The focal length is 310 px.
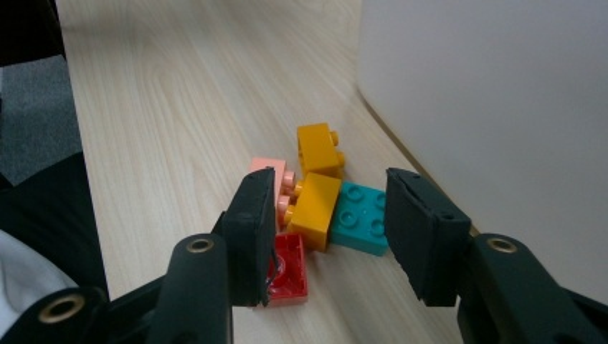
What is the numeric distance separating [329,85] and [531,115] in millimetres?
161

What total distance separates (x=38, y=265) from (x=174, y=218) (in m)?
0.118

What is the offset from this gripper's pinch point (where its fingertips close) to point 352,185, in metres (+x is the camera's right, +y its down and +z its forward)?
(0.018, 0.001, 0.061)

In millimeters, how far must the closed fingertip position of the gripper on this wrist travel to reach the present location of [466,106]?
78

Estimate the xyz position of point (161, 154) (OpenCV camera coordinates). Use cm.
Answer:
(-10.0, -1.2, 21.9)

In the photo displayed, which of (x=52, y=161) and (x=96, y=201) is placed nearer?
(x=96, y=201)

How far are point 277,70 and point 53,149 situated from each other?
111.1cm

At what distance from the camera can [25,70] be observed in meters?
1.245

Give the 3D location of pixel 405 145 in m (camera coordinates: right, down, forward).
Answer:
(0.066, -0.017, 0.202)

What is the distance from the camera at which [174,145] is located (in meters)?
0.223

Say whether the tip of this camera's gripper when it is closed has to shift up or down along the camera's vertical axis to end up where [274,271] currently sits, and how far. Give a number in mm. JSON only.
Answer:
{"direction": "down", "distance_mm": 44}

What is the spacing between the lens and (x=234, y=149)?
0.719 ft

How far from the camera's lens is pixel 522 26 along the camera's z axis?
10.0 cm

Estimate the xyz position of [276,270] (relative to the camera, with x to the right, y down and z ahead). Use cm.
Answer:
(-1.4, 5.0, 15.7)

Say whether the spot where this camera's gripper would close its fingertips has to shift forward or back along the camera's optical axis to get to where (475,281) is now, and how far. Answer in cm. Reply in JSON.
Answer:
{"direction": "back", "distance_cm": 4.7}

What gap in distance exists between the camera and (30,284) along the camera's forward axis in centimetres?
20.1

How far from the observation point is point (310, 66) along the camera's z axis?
0.866ft

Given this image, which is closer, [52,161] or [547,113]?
[547,113]

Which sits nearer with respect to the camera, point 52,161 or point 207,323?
point 207,323

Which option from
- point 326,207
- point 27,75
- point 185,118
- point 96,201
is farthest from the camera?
point 27,75

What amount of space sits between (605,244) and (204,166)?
20.4cm

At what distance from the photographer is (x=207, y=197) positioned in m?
0.200

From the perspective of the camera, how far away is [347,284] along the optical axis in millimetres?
168

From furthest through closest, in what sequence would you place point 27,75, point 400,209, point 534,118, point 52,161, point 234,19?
point 27,75 → point 52,161 → point 234,19 → point 534,118 → point 400,209

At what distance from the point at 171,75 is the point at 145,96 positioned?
0.097ft

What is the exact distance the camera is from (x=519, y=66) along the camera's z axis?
107 millimetres

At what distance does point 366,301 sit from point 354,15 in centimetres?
26.1
